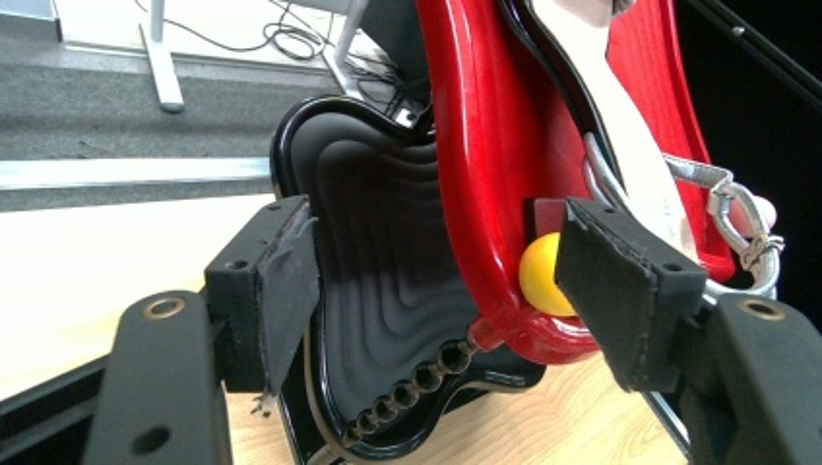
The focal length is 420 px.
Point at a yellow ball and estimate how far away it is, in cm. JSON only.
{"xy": [543, 295], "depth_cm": 15.4}
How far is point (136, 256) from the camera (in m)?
0.427
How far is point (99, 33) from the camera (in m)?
1.428
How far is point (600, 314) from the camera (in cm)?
8.9
